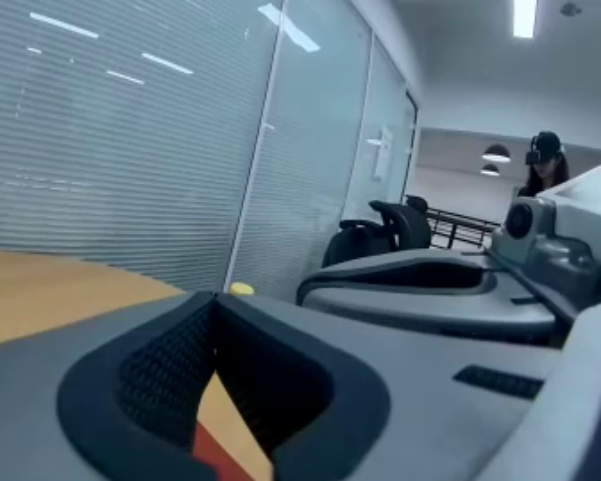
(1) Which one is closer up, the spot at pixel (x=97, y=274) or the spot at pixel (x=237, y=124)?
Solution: spot at pixel (x=97, y=274)
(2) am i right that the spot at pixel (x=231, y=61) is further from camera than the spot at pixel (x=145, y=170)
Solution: yep
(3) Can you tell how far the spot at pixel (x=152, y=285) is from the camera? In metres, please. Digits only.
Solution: 0.685
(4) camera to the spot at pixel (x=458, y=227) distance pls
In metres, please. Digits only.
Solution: 3.759
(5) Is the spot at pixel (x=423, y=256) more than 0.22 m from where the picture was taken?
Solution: nope
